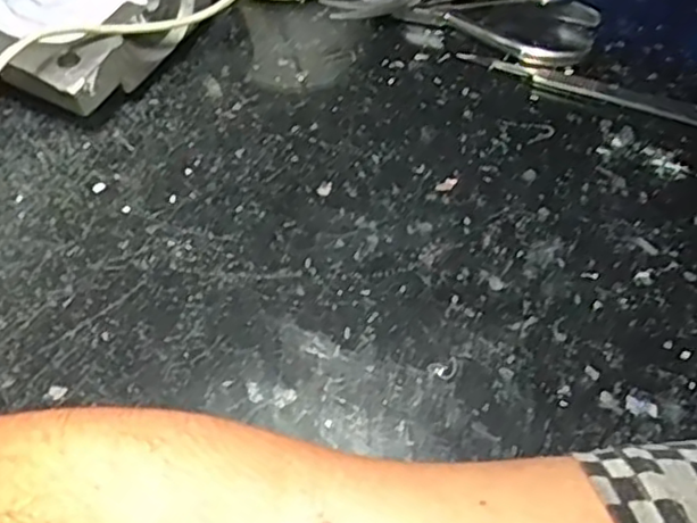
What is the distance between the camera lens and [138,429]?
203mm

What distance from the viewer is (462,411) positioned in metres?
0.284

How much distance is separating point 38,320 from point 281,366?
105 mm

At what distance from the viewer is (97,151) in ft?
1.208

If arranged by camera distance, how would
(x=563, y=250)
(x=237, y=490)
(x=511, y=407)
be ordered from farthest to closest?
1. (x=563, y=250)
2. (x=511, y=407)
3. (x=237, y=490)

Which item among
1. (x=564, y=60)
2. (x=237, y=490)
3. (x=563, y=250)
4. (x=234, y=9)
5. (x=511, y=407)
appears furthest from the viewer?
(x=234, y=9)

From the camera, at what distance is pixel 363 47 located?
1.317 ft

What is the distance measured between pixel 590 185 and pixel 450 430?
135 millimetres

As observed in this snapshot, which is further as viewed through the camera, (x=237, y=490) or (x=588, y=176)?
(x=588, y=176)

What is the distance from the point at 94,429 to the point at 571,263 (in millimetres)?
204

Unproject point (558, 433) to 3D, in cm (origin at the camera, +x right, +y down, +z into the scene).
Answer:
(7.8, 6.4, 27.8)

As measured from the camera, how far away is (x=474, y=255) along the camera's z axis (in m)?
0.324

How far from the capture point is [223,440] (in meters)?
0.205

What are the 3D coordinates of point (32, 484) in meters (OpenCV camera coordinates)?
(-0.079, 0.056, 0.190)

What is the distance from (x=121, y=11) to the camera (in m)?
0.362

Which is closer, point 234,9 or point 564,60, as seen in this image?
point 564,60

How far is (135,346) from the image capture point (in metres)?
0.306

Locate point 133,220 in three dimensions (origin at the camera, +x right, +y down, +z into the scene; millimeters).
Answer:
(-97, -19, 343)

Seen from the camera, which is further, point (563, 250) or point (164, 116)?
point (164, 116)

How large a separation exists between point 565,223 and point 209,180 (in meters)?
0.163

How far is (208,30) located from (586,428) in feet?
0.942

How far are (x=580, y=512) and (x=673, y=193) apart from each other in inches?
7.51

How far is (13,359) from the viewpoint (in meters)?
0.306
